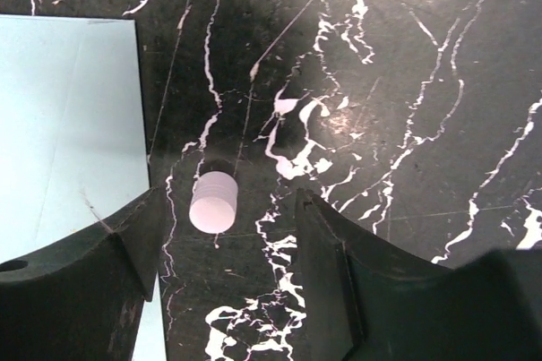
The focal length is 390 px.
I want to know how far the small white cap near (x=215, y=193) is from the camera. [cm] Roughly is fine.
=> 16cm
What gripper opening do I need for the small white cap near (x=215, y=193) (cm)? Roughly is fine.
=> 2cm
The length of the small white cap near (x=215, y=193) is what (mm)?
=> 27mm
